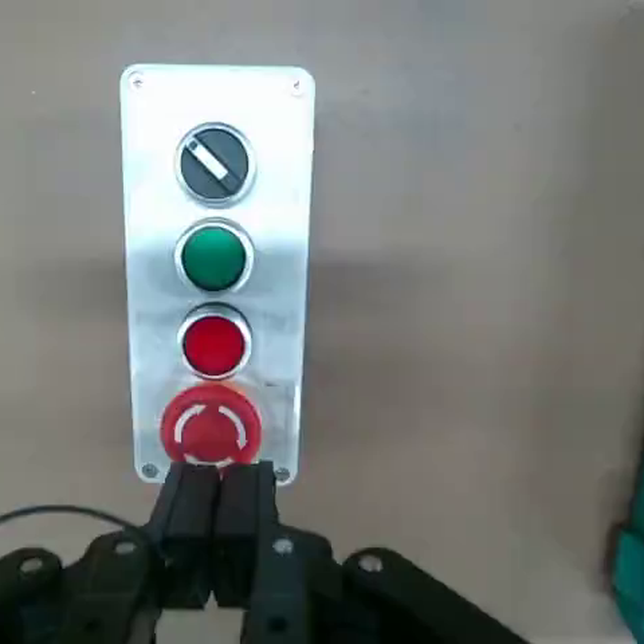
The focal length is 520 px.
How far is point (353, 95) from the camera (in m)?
0.25
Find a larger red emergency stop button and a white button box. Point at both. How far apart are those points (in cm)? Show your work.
Larger red emergency stop button: pixel (209, 425), depth ≈ 19.5 cm
White button box: pixel (216, 121), depth ≈ 18.6 cm
Difference in the image plane ≈ 11.1 cm
Depth difference = 19.5 - 18.6 = 0.9 cm
Straight-line distance = √(difference in the image plane² + depth difference²) = √(11.1² + 0.9²) = 11.1 cm
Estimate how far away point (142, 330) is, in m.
0.21
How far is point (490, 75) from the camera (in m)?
0.24
